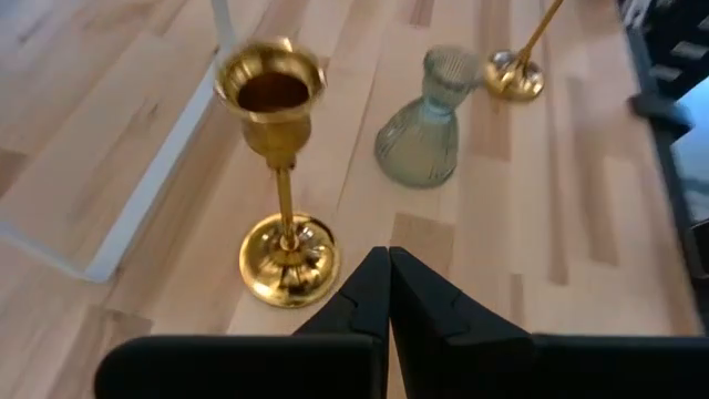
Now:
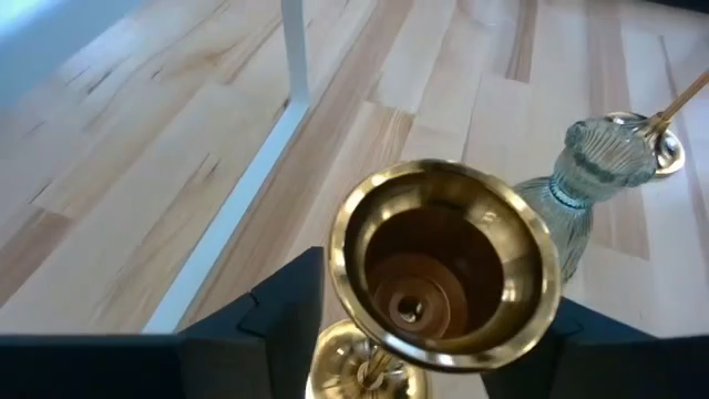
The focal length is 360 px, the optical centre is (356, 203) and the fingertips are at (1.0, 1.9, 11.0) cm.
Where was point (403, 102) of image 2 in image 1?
[321, 47]
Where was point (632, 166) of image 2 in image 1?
[467, 76]
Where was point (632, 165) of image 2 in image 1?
[466, 75]
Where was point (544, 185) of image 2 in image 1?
[420, 103]
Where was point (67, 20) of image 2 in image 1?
out of view
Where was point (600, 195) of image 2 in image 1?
[457, 102]
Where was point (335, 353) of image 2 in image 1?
[260, 240]
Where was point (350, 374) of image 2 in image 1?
[276, 249]
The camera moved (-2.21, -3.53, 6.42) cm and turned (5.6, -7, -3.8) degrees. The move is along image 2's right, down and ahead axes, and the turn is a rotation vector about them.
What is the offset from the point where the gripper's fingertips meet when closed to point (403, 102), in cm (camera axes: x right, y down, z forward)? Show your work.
Match in image 1: (321, 47)
Lens distortion: small
Corrected for the turn = (321, 47) rotated by (-5.6, 7, 3.8) degrees = (374, 87)
Parallax in x = 374 - 403 = -29 px
Pixels from centre = 374 - 356 = 18 px
Depth = (focal length * move right - pixels from centre * move ahead) / parallax = (360 * (-2.21) - 18 * 6.42) / (-29) = (-795.6 - 115.56) / (-29) = -911.16 / (-29) = 31.4 cm
Right of the camera = (x - centre x) * depth / focal length = (403 - 356) * 31.4 / 360 = 4.1 cm
Down from the camera = (y - centre y) * depth / focal length = (102 - 203) * 31.4 / 360 = -8.8 cm
Offset = (right, down, depth) - fingertips = (4.1, -8.8, 31.4) - (1.0, 1.9, 11.0) = (3.1, -10.7, 20.4) cm
Would the fingertips close on that exact spot? no
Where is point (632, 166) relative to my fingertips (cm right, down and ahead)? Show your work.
Match in image 1: (467, 76)
Lens distortion: small
Corrected for the turn = (467, 76) rotated by (-5.6, 7, 3.8) degrees = (521, 119)
Parallax in x = 521 - 632 = -111 px
Pixels from centre = 521 - 356 = 165 px
Depth = (focal length * move right - pixels from centre * move ahead) / parallax = (360 * (-2.21) - 165 * 6.42) / (-111) = (-795.6 - 1059.3) / (-111) = -1854.9 / (-111) = 16.7 cm
Right of the camera = (x - centre x) * depth / focal length = (632 - 356) * 16.7 / 360 = 12.8 cm
Down from the camera = (y - centre y) * depth / focal length = (166 - 203) * 16.7 / 360 = -1.7 cm
Offset = (right, down, depth) - fingertips = (12.8, -1.7, 16.7) - (1.0, 1.9, 11.0) = (11.8, -3.6, 5.7) cm
Would the fingertips close on that exact spot? no
